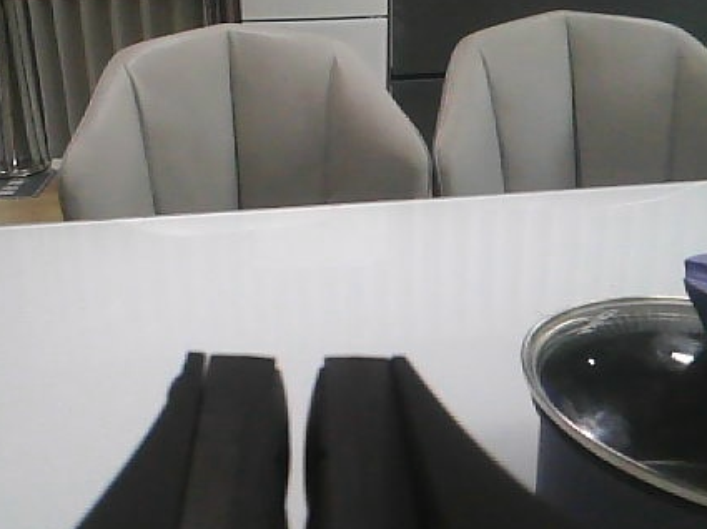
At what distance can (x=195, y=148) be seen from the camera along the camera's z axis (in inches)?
43.71

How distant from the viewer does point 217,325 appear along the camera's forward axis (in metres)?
0.610

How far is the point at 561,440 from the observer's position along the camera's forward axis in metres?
0.321

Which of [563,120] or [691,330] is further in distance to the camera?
[563,120]

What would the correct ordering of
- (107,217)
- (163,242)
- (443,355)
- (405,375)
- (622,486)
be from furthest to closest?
1. (107,217)
2. (163,242)
3. (443,355)
4. (622,486)
5. (405,375)

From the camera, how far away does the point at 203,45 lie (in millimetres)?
1116

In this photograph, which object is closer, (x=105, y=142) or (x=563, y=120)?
(x=105, y=142)

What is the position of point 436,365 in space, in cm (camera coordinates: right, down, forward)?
(5.5, 6.7, 55.3)

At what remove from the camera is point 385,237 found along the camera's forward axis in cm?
78.7

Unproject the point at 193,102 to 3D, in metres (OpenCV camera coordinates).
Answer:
(-0.221, -0.224, 1.107)

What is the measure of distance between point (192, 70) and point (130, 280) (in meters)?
0.504

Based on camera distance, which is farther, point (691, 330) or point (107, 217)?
point (107, 217)

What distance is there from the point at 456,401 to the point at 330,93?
69.0 cm

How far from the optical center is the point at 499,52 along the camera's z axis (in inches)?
46.57

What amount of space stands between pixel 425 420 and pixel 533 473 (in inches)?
14.79

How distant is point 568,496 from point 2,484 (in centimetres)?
29.1

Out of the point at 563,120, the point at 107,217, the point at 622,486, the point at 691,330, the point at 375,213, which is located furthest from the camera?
the point at 563,120

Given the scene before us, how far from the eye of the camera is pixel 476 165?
3.718 feet

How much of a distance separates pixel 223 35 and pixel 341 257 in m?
0.540

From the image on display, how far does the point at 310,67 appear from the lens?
1123 mm

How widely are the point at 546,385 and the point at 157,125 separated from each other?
0.840m

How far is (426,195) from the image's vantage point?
1082 millimetres

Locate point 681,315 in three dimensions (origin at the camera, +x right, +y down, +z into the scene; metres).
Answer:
(0.155, 0.024, 0.403)
